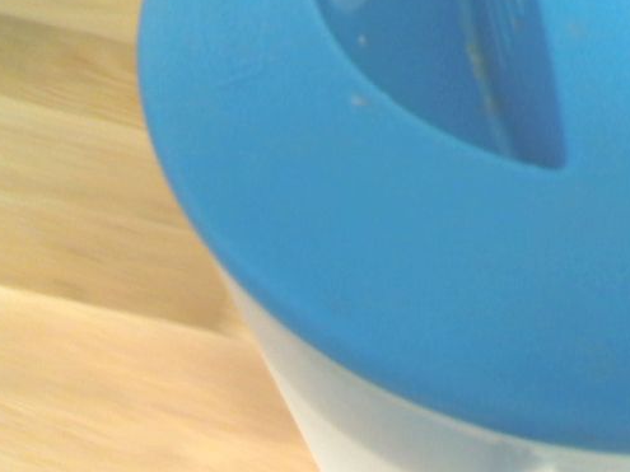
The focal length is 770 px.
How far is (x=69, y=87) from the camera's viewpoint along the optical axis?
0.432m

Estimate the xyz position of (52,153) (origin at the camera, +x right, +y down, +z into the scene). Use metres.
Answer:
(-0.138, -0.044, 0.416)

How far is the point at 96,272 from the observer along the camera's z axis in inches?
15.45

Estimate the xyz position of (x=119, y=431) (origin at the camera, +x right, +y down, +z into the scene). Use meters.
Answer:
(-0.091, 0.091, 0.370)

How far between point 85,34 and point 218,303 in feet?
0.582

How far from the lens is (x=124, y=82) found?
1.432 ft

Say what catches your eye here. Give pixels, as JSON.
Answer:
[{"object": "blue lid", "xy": [455, 215]}]

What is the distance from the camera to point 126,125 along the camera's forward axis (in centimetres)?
42.5

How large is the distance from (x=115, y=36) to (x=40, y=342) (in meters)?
0.179

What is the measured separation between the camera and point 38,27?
44.5 cm

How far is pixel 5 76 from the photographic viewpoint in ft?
1.415

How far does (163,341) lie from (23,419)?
0.071 metres

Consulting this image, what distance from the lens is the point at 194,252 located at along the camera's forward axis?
0.400 metres

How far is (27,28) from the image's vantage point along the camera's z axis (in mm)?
444

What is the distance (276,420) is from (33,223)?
158mm
